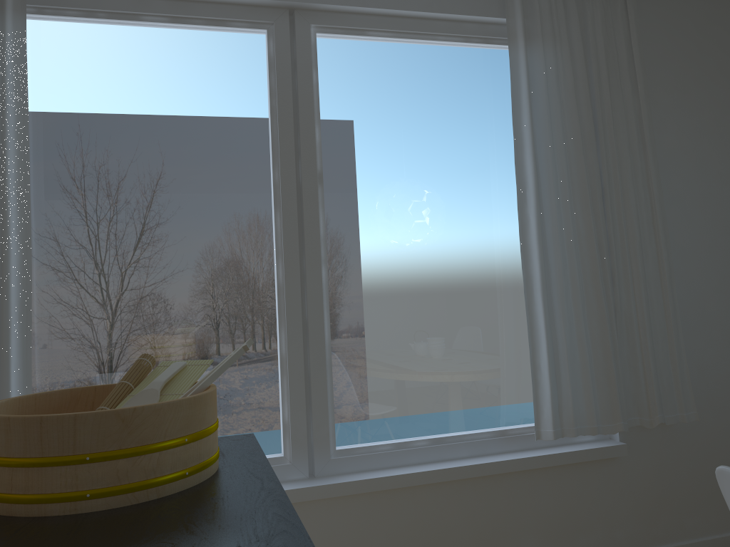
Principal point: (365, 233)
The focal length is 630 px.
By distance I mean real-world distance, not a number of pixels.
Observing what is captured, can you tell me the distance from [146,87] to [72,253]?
2.30ft

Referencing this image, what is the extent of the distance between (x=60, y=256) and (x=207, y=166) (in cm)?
64

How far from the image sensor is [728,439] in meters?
2.93

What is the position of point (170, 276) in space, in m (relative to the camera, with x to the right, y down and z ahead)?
(-0.75, 0.17, 2.43)

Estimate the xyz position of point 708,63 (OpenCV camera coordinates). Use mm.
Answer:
(1723, -856, 3161)

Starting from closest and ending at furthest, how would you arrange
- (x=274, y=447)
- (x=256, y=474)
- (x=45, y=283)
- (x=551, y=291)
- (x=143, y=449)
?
(x=143, y=449) < (x=256, y=474) < (x=45, y=283) < (x=274, y=447) < (x=551, y=291)

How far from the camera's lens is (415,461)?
258cm

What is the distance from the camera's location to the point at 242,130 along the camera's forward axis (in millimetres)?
2576

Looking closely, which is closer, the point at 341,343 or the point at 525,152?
the point at 341,343

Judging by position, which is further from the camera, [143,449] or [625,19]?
[625,19]

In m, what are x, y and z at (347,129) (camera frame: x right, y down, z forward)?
(-0.07, -0.45, 2.70)

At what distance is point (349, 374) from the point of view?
2.58 meters

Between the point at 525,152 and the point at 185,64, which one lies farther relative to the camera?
the point at 525,152

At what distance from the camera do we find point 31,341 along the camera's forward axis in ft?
7.11

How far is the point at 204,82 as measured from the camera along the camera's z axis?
8.39 feet

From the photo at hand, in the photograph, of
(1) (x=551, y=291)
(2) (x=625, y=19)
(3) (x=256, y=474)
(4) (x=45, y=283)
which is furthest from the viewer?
(2) (x=625, y=19)

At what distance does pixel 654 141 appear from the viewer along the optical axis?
2.94 metres

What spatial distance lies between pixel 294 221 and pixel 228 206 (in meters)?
0.27

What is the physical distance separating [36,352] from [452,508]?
170 cm

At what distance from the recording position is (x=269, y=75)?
2.62m

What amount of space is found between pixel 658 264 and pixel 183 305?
208cm

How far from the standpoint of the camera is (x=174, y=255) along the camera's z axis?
245cm

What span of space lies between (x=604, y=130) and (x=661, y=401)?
1.22 meters
